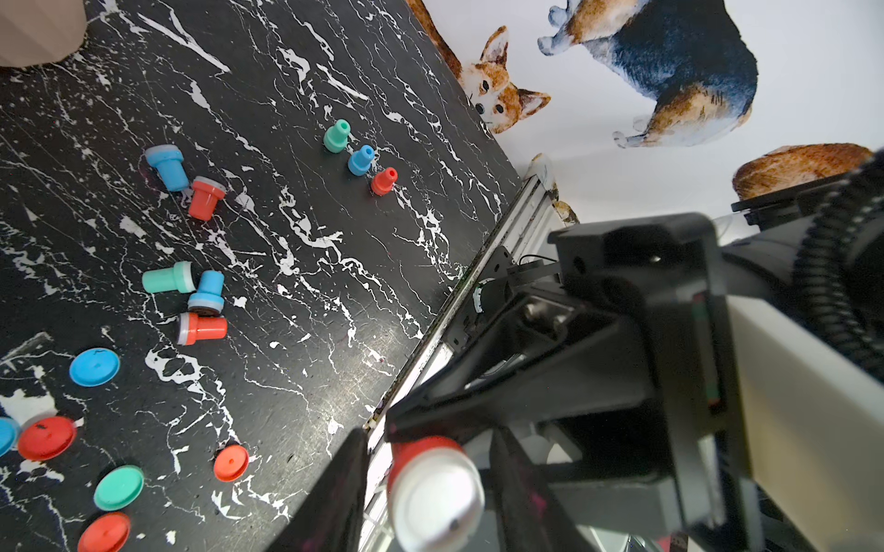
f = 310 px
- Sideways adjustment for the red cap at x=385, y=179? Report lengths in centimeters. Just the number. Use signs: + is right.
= -6.0
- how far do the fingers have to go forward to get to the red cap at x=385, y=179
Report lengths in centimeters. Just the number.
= 33.8
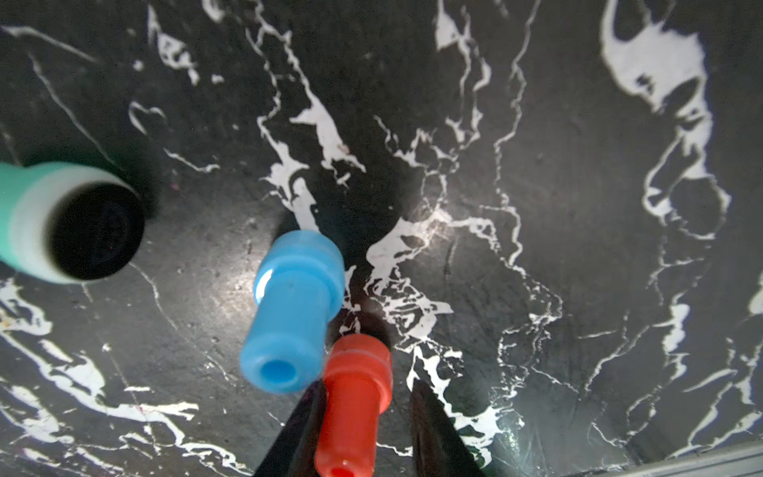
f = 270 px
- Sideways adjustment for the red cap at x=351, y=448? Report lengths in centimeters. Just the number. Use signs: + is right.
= -0.6
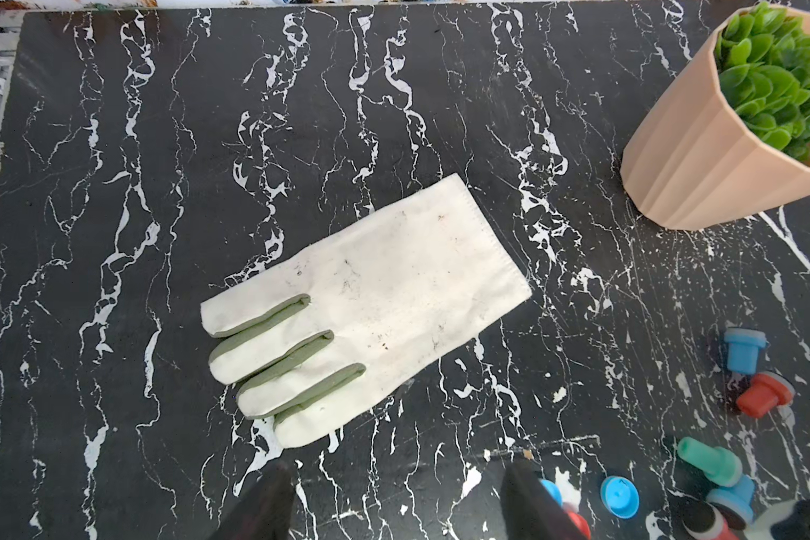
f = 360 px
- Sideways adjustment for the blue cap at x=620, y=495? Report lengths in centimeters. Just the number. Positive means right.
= +17.1
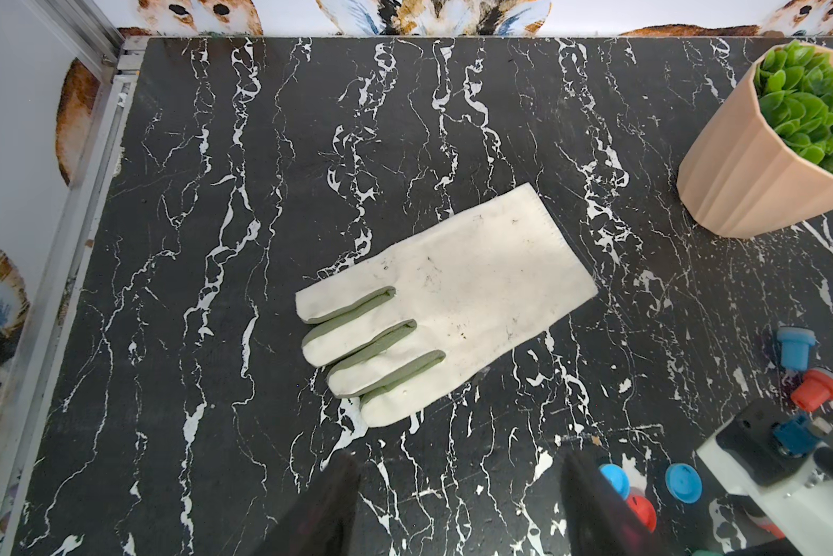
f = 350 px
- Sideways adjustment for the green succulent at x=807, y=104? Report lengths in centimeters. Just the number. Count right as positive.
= +27.0
